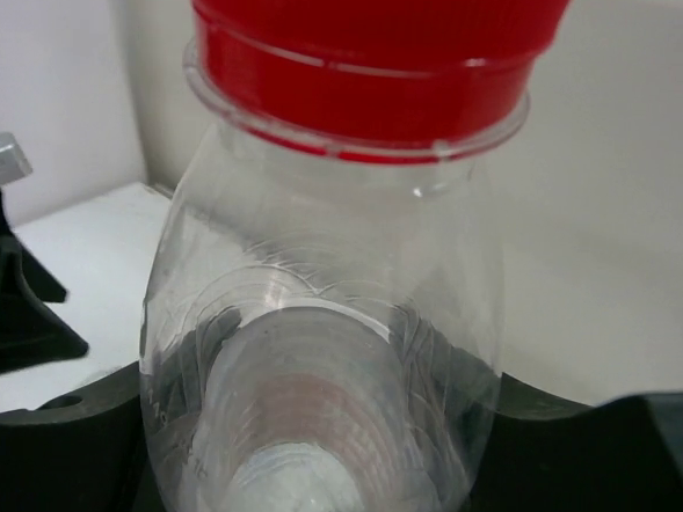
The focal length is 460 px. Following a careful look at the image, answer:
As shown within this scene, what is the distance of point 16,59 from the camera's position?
782mm

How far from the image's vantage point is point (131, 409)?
7.0 centimetres

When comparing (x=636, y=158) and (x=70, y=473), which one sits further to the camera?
(x=636, y=158)

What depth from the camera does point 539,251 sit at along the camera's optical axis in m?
0.619

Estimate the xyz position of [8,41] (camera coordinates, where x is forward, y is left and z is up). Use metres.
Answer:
(0.762, 0.569, 0.368)

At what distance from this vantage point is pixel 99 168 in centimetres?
99.0

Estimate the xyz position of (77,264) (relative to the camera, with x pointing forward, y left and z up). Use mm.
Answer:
(807, 475, -16)

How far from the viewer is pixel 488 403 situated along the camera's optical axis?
7.1cm

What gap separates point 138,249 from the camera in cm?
86.3

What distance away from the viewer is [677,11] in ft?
1.445

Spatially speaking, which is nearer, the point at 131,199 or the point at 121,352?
the point at 121,352

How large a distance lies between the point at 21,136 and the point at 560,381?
3.353 feet

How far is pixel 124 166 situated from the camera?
1040mm

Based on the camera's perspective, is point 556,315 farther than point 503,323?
No

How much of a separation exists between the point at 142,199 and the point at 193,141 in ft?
0.582

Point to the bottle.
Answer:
(331, 322)

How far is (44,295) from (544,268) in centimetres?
59.3

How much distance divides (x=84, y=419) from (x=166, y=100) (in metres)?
1.023
